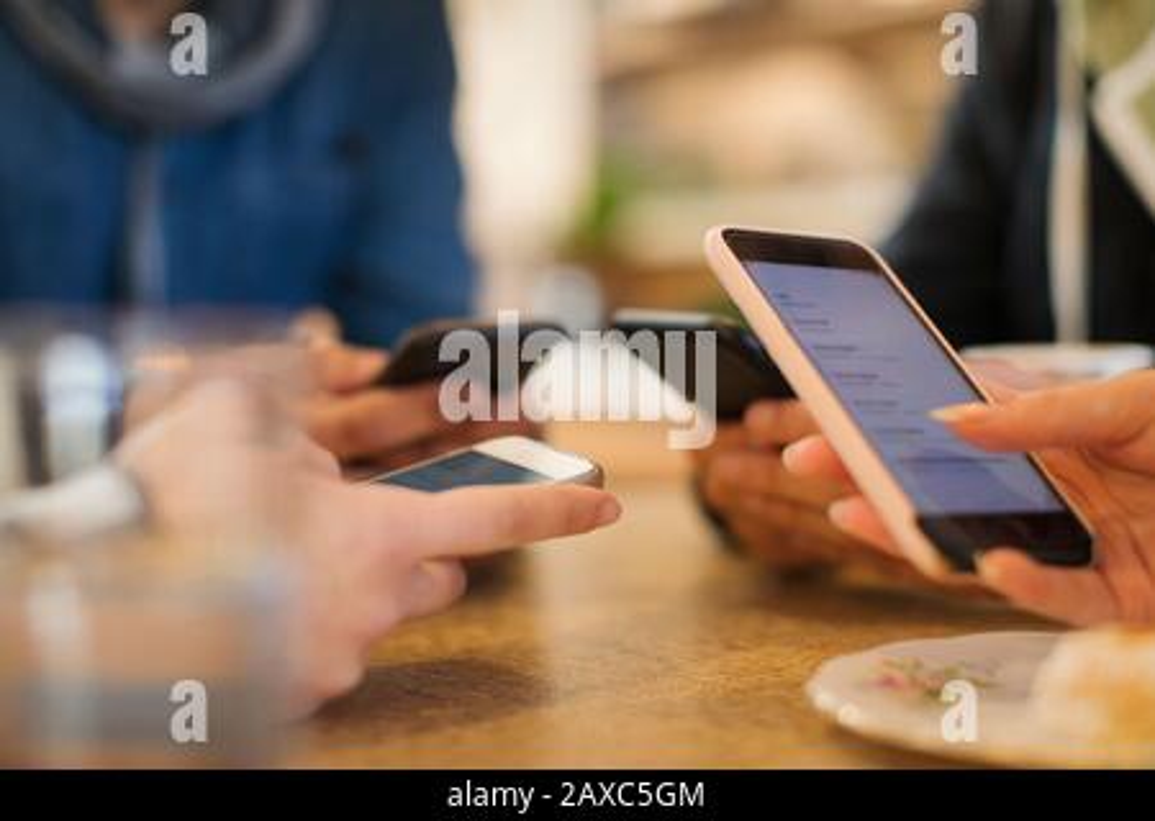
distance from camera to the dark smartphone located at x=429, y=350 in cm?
It's about 88.2 centimeters away.

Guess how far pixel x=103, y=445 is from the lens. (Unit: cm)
It's roughly 58.6 centimeters from the lens.

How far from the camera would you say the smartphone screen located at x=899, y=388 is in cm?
The camera is 67.1 centimeters from the smartphone screen located at x=899, y=388.

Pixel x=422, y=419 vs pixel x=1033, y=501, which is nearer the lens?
Pixel x=1033, y=501.

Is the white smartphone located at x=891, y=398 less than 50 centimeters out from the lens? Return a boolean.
false

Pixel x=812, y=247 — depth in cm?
It's 72.1 centimeters away.

